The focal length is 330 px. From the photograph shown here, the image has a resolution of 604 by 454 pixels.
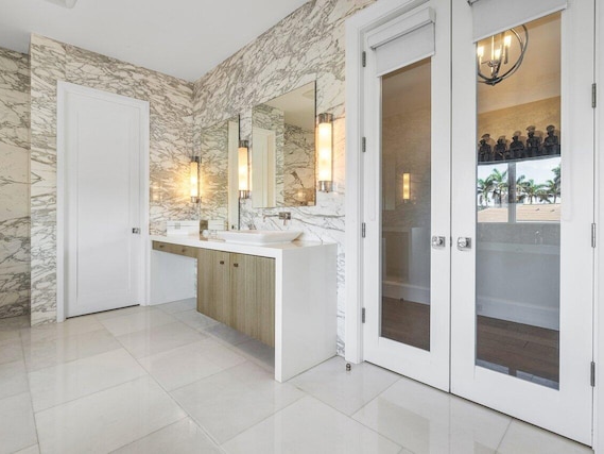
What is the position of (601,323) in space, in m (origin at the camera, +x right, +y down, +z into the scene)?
(1.40, 0.45, 1.52)

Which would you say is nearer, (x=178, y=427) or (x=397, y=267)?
(x=178, y=427)

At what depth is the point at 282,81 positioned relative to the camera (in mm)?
3044

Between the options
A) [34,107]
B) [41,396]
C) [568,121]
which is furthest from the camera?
[34,107]

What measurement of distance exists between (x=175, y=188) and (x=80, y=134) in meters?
1.17

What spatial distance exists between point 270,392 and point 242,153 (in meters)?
2.38

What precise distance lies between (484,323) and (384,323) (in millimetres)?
677

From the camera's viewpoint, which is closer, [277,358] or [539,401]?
[539,401]

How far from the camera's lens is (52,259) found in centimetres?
340

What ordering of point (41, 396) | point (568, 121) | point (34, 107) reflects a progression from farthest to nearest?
1. point (34, 107)
2. point (41, 396)
3. point (568, 121)

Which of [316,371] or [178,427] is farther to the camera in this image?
[316,371]

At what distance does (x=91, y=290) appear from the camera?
12.1 ft

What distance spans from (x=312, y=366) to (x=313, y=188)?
1.40m

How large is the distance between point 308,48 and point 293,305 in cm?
216

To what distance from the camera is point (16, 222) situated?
366cm

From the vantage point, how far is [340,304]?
2560 mm

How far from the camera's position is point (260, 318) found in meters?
2.34

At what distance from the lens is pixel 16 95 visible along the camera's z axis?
3.66 meters

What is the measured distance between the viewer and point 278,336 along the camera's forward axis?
2.20 metres

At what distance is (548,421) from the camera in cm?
168

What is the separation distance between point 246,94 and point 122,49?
1.47 meters

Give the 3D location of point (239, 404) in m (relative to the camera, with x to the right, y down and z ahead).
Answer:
(-0.37, 1.05, 1.93)

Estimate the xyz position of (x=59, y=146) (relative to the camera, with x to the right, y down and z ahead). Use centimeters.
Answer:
(-253, -84, 341)
